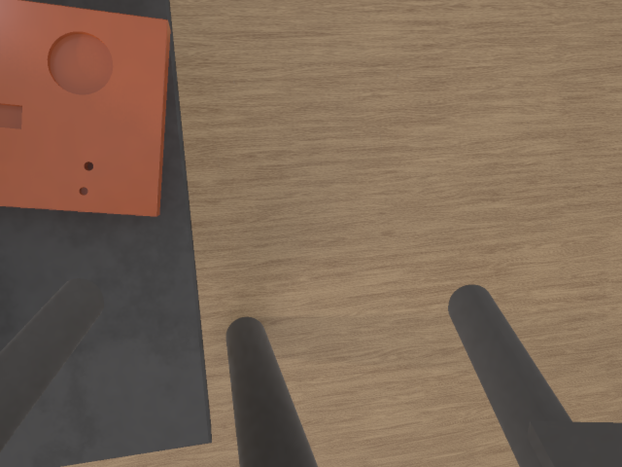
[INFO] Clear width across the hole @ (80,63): 4.1cm
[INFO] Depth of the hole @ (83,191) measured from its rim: 0.6cm
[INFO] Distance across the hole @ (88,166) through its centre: 0.6cm
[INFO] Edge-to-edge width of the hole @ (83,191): 0.6cm
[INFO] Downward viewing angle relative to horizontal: 78°
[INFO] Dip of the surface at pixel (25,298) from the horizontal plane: 0°
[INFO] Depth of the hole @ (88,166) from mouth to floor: 1.1cm
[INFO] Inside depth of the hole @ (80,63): 0.6cm
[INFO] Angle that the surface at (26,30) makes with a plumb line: 90°
